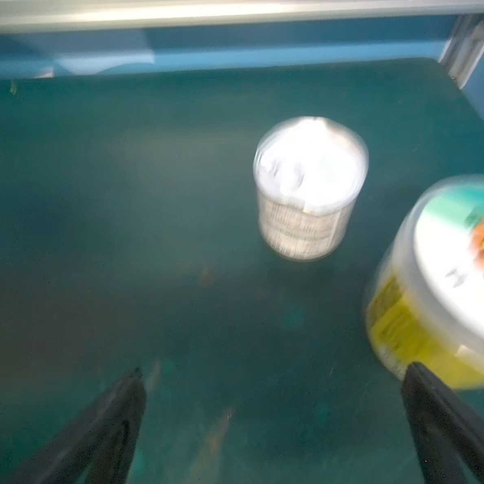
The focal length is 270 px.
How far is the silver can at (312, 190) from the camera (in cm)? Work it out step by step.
Physical size ~ 7.2 cm
Opposite edges: (253, 168), (353, 205)
Size in the image = sqrt((353 - 253)**2 + (205 - 168)**2) = 107 px
Depth = focal length * physical size / size in the image = 270 * 7.2 / 107 = 18.2 cm
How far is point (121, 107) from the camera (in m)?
0.318
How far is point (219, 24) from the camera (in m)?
0.306
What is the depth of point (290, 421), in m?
0.165
